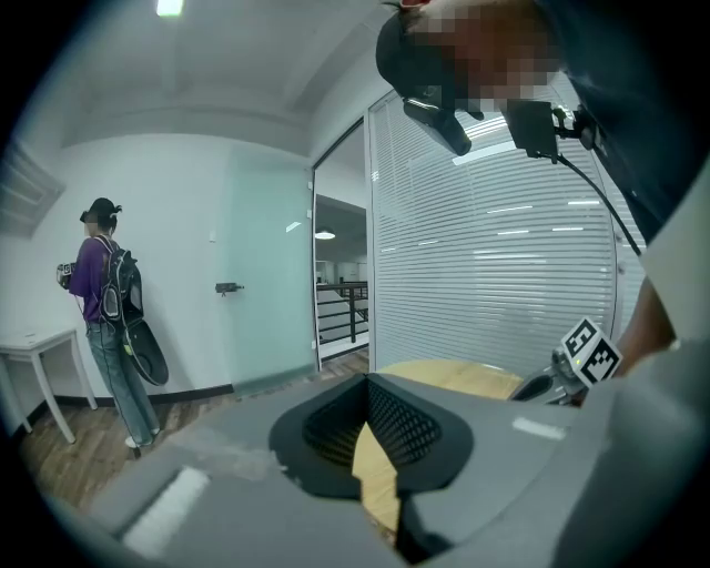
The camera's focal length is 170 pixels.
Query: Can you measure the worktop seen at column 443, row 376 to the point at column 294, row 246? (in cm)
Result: 155.9 cm
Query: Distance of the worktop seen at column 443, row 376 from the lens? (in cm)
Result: 48.2 cm
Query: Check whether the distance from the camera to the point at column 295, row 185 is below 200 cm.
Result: yes
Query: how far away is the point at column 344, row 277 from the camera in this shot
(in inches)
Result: 107.0 in
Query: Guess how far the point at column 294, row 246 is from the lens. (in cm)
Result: 154.6 cm
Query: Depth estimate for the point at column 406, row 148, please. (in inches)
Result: 30.1 in
